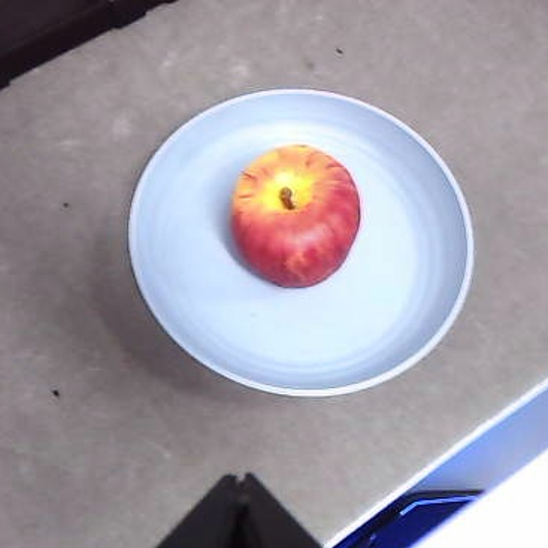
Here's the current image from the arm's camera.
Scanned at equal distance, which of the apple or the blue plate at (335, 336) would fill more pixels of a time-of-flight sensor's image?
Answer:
the blue plate
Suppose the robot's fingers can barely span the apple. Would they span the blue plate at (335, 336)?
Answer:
no
